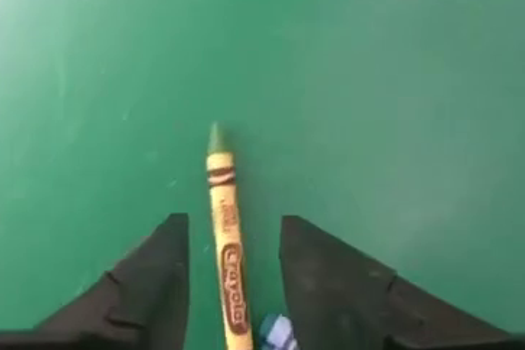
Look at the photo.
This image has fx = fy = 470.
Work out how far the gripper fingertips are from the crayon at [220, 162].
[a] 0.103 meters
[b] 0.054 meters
b
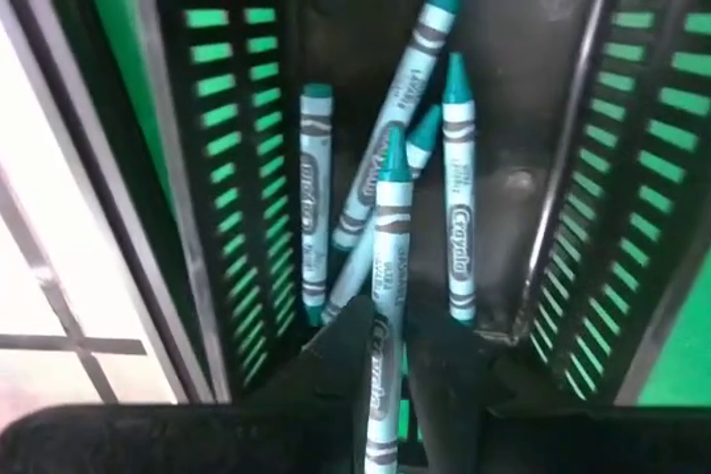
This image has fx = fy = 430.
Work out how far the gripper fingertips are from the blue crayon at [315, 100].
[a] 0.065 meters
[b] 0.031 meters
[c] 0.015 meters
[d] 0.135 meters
a
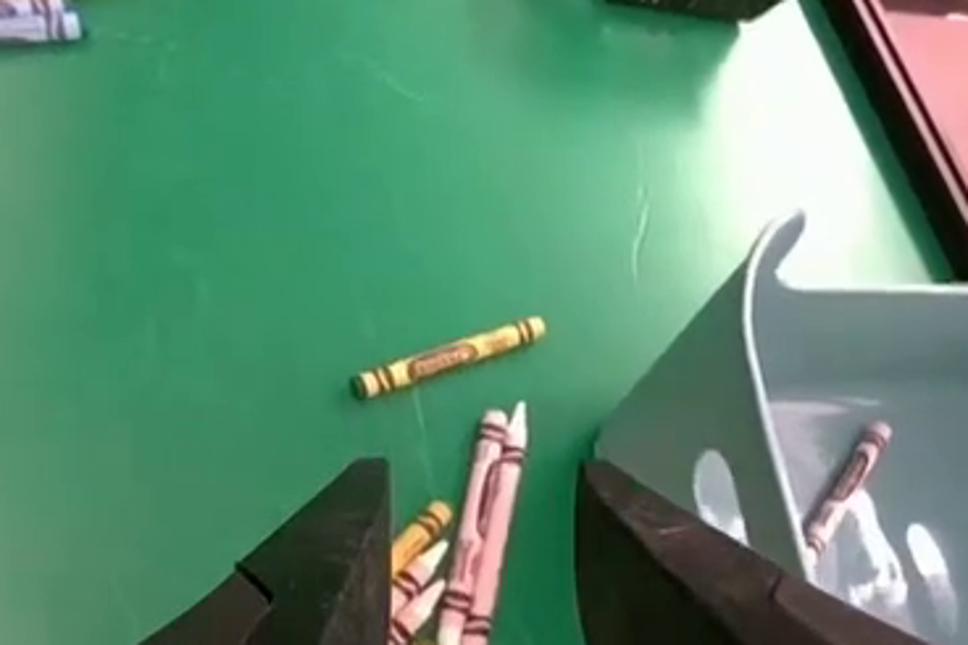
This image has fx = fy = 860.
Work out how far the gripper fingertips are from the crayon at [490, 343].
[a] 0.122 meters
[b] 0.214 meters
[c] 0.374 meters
b
